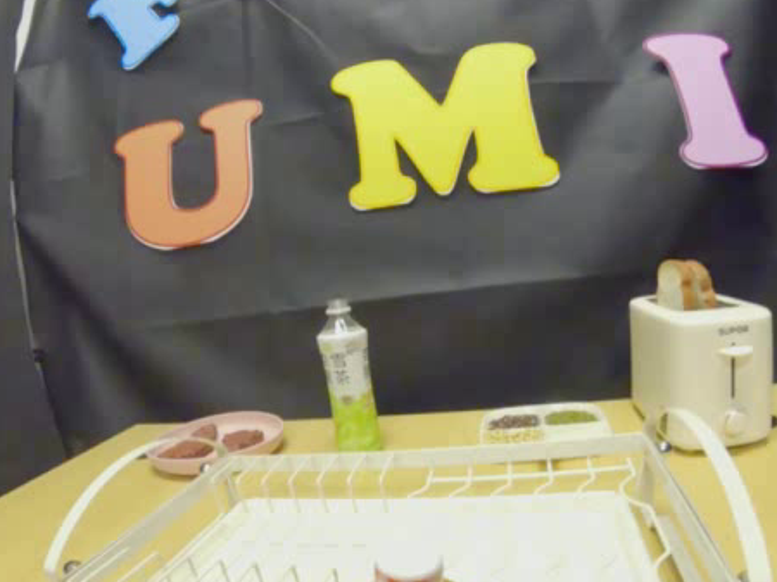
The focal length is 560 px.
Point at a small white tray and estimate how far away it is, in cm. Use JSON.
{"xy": [546, 425], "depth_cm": 68.9}
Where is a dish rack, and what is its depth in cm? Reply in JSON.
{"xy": [750, 546], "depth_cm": 21.6}
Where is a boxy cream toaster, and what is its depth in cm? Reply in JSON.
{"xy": [701, 363], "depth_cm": 51.8}
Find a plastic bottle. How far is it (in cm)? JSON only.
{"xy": [346, 375], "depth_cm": 65.4}
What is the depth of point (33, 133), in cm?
84.7
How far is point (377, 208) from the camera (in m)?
0.872
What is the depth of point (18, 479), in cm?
83.7
